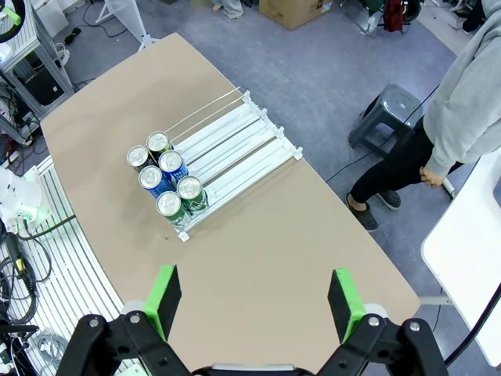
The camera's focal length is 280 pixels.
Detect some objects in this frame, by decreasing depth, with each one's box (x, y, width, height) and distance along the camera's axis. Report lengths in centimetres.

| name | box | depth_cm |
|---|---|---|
| gray plastic stool | [348, 84, 75, 72] | 138.1 |
| white table | [9, 156, 114, 220] | 74.1 |
| white rack | [172, 91, 130, 150] | 73.8 |
| white table | [421, 150, 80, 217] | 67.6 |
| green soda can | [146, 132, 27, 29] | 61.1 |
| blue soda can | [158, 150, 31, 37] | 57.7 |
| blue soda can | [139, 166, 36, 33] | 56.5 |
| green soda can | [177, 175, 31, 38] | 56.1 |
| green soda can | [157, 192, 33, 34] | 55.1 |

